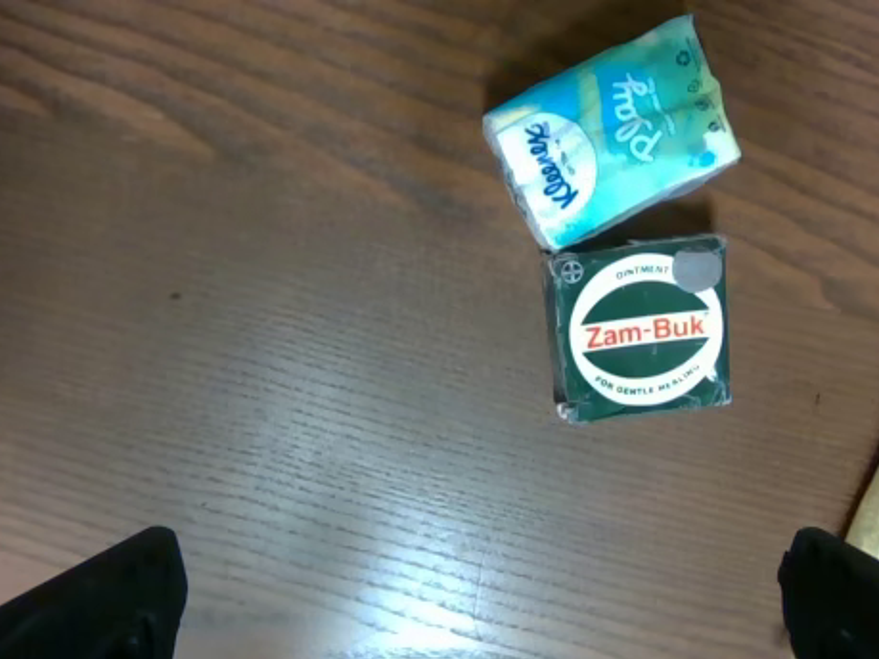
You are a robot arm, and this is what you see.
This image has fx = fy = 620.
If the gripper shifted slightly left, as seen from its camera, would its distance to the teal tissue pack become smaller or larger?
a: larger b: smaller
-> a
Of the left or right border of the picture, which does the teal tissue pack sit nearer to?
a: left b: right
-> b
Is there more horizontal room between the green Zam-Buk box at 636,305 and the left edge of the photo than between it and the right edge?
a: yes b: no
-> a
